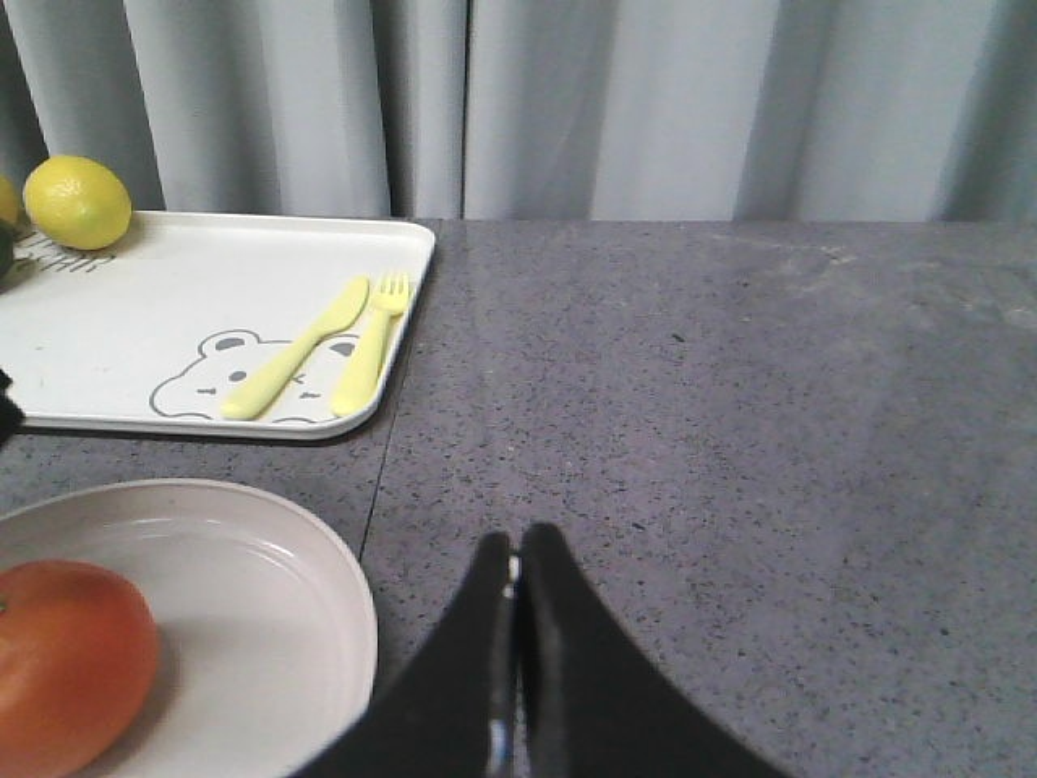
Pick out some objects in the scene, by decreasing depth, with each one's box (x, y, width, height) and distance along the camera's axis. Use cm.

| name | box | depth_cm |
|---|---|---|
| gray curtain | [0, 0, 1037, 222] | 62.7 |
| yellow lemon | [24, 156, 107, 94] | 55.7 |
| white tray | [0, 212, 434, 227] | 50.0 |
| yellow plastic fork | [331, 274, 79, 143] | 43.8 |
| yellow plastic knife | [220, 276, 149, 144] | 43.7 |
| white tray | [0, 480, 378, 298] | 32.0 |

